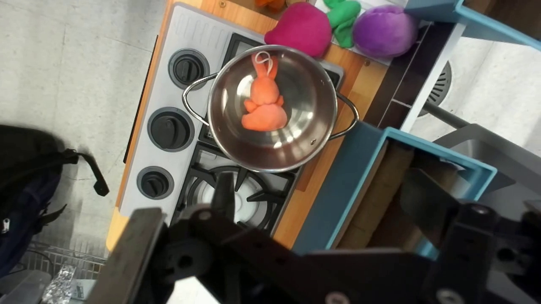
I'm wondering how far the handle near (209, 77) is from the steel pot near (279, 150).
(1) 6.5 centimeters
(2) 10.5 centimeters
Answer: (2)
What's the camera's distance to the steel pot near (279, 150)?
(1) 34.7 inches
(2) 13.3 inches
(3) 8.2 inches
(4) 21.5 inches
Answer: (2)
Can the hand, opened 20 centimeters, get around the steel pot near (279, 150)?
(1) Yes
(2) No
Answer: (1)
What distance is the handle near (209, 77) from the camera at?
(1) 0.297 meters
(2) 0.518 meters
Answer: (1)
